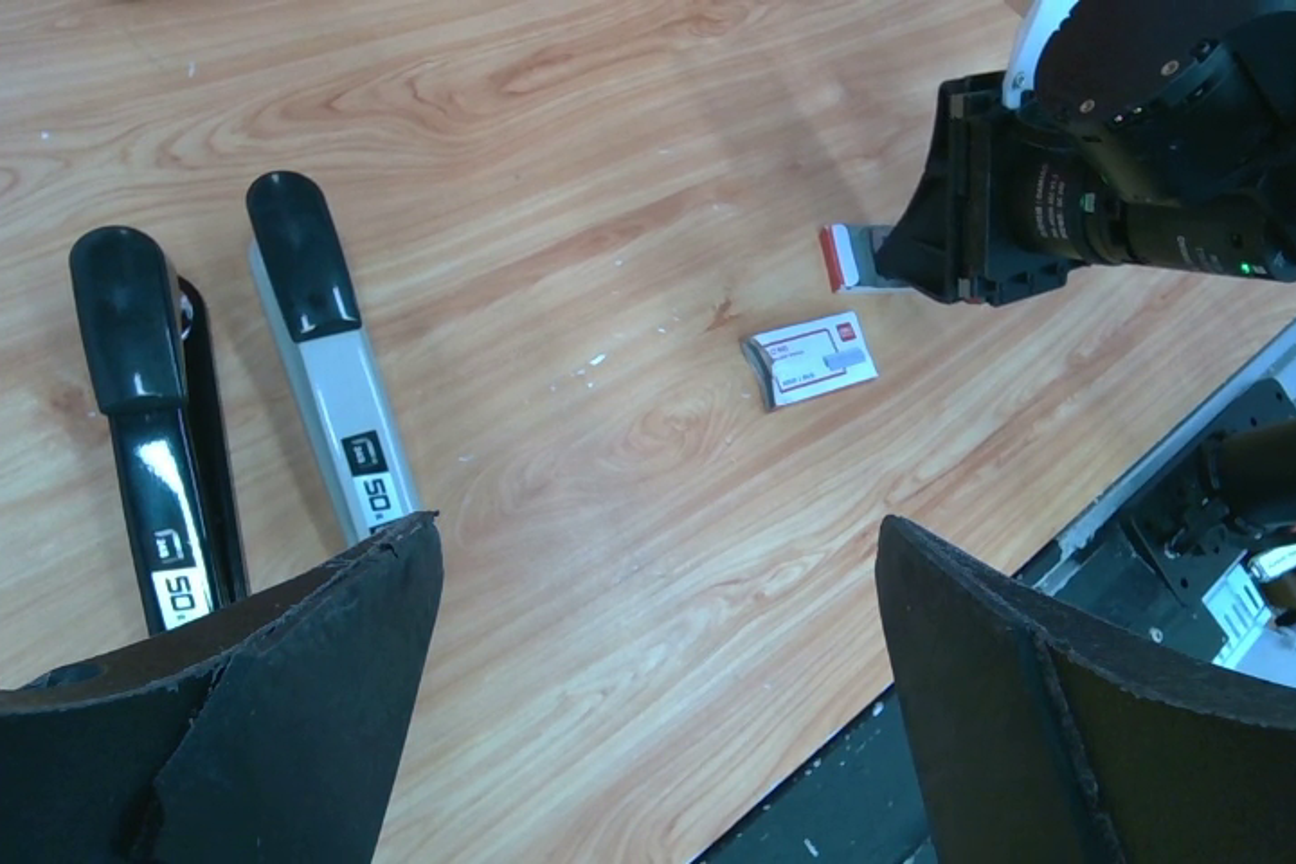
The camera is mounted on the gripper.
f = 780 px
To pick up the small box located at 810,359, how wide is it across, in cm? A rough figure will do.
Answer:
The small box located at 810,359 is approximately 4cm in width.
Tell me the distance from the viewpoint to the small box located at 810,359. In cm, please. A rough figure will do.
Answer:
The distance between the lens and the small box located at 810,359 is 40cm.
